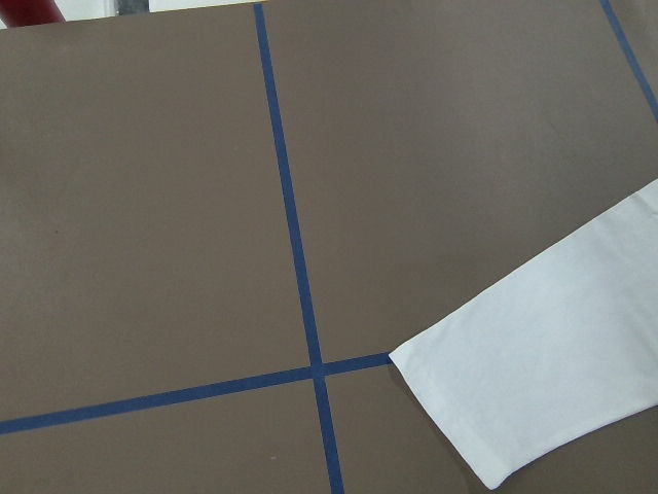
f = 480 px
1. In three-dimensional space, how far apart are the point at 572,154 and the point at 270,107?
The point at 270,107 lies at a distance from the point at 572,154 of about 12.1 in.
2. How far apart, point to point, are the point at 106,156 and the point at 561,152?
The real-world distance between the point at 106,156 and the point at 561,152 is approximately 17.6 in.
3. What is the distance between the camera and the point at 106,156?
The camera sees the point at 106,156 at a depth of 17.9 in.
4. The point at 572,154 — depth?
The photo places the point at 572,154 at a depth of 19.0 in.
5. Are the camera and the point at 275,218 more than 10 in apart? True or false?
True.
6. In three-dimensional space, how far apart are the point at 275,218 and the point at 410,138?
The 3D distance between the point at 275,218 and the point at 410,138 comes to 6.3 in.
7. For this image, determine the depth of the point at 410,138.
The point at 410,138 sits 18.8 in from the camera.
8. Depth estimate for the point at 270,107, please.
From where the picture was taken, the point at 270,107 is about 19.0 in away.
